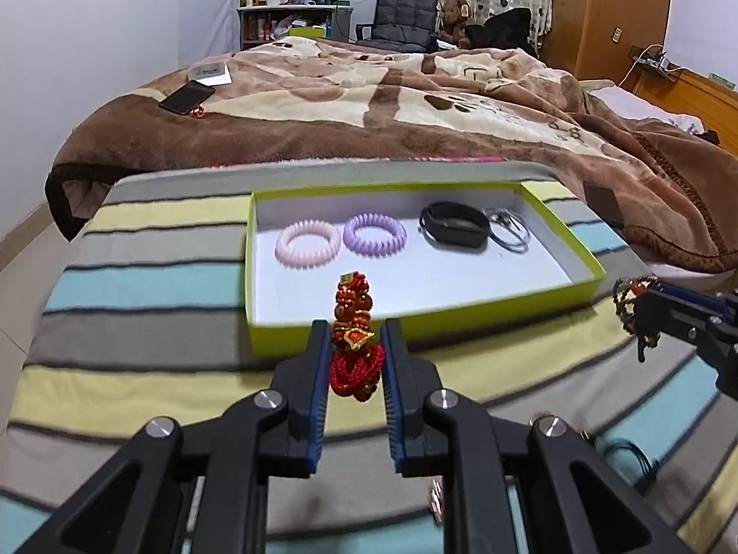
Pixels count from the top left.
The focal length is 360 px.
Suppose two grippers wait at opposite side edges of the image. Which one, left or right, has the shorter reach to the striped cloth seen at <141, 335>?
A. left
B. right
A
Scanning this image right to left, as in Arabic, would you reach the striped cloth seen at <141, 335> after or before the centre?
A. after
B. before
A
